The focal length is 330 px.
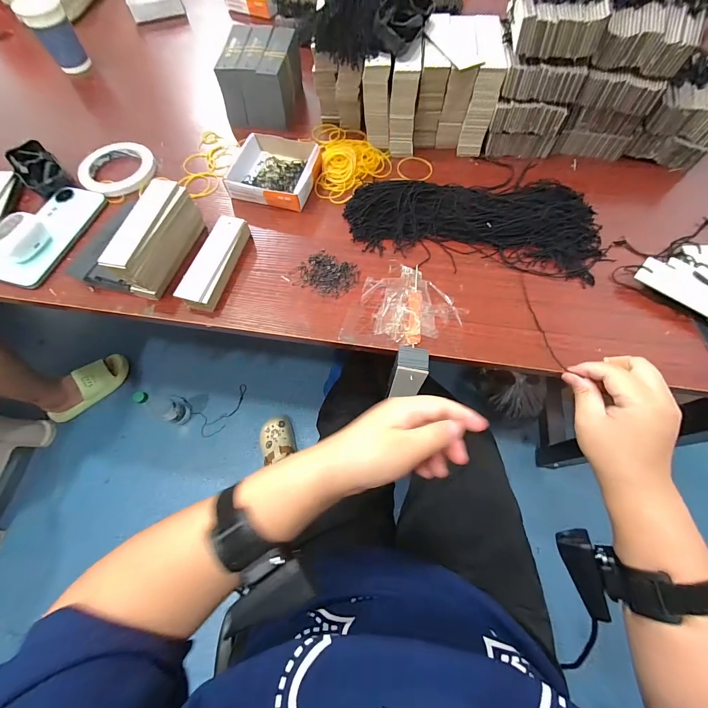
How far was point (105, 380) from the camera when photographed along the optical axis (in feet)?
3.501

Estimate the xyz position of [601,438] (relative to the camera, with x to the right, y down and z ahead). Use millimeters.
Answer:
(219, 75, 288)

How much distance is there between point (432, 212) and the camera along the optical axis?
0.408 meters

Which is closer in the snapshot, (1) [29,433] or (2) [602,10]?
(2) [602,10]

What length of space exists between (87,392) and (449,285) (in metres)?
1.191

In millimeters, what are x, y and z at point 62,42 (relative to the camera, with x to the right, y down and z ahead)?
(-528, -565, 591)

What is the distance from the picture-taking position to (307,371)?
118.6 centimetres

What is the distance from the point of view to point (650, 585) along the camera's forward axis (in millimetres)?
261

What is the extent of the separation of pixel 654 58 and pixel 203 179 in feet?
1.899

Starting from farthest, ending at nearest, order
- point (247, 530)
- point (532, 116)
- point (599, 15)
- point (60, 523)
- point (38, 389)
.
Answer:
point (60, 523)
point (38, 389)
point (532, 116)
point (599, 15)
point (247, 530)

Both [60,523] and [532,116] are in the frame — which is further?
[60,523]

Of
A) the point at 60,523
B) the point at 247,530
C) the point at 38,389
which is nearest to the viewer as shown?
the point at 247,530

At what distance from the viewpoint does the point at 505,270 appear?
0.396 meters

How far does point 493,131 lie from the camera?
455 millimetres

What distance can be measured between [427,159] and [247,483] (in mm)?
484

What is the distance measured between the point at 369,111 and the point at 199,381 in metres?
0.955

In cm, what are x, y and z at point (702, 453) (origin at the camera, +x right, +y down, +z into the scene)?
(126.8, 36.1, 118.5)

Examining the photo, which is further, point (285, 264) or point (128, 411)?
point (128, 411)

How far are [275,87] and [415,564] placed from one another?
2.216 ft

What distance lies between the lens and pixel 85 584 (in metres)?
0.247

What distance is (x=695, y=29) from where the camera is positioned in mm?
352

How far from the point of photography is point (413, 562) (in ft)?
1.323

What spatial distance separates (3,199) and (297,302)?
458 millimetres
